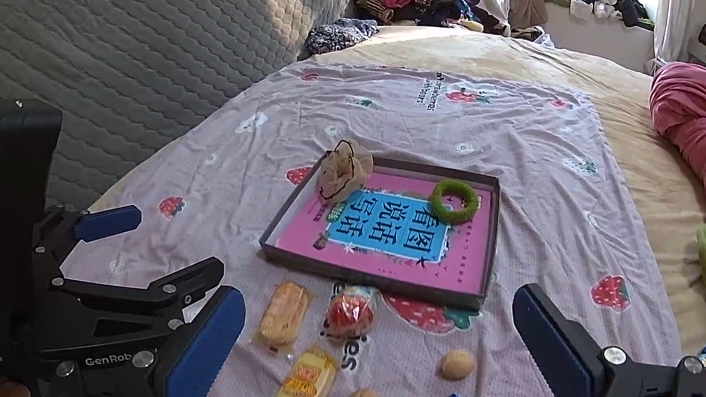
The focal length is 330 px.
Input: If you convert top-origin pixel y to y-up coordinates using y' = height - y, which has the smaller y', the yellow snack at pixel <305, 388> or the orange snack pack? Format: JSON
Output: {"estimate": "the yellow snack"}
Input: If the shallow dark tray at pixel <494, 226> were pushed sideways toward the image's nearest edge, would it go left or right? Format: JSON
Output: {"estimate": "right"}
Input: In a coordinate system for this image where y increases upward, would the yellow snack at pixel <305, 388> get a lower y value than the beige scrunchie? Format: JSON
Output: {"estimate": "yes"}
